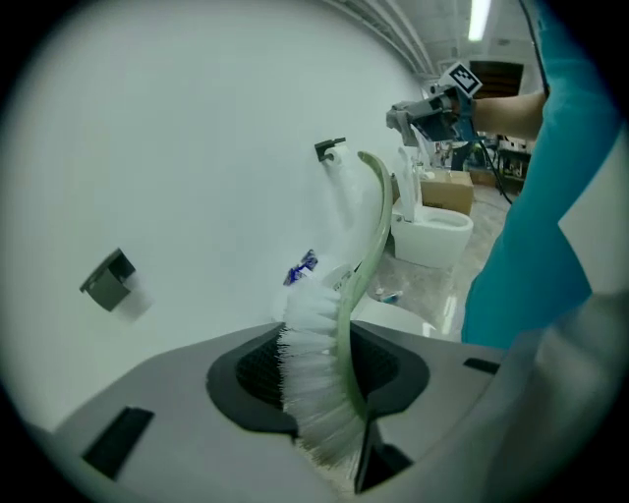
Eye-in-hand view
Operator: How far away from the viewer does the spot at x=208, y=327 sit?
Robot: Its depth is about 22.2 in.
Operator: Does the spot at x=211, y=235 lie beyond 10 in of the camera? Return a boolean.
Robot: True
Operator: What is the depth value of the spot at x=448, y=278?
Robot: Depth: 40.0 in.
Operator: Is the spot at x=295, y=114 at less than 10 in from the camera? Return a boolean.
Robot: False
Operator: Quick check: how far is the spot at x=448, y=278 from the spot at x=268, y=288?
Robot: About 56.5 in apart.
Operator: Estimate the camera's range to the spot at x=290, y=149.
Robot: I'd estimate 25.3 in.
